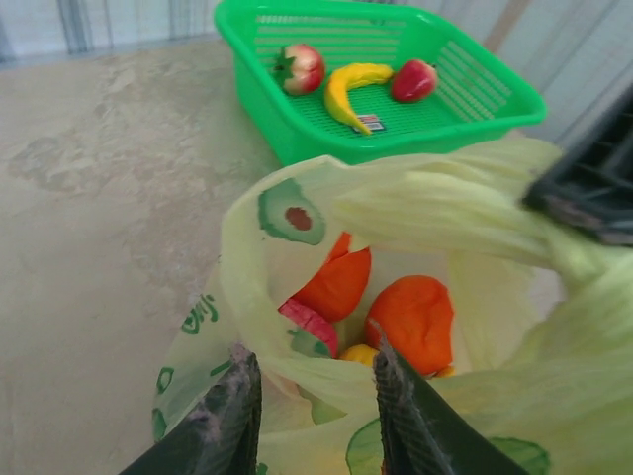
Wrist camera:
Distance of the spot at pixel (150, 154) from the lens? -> approximately 38.0 centimeters
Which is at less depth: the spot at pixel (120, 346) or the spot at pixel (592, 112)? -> the spot at pixel (120, 346)
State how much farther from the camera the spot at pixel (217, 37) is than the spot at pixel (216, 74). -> approximately 9.1 centimeters
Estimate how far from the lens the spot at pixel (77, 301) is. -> approximately 27.5 centimeters
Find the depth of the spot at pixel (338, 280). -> approximately 28.3 centimeters
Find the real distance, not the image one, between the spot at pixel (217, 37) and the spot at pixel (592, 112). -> approximately 60.3 centimeters
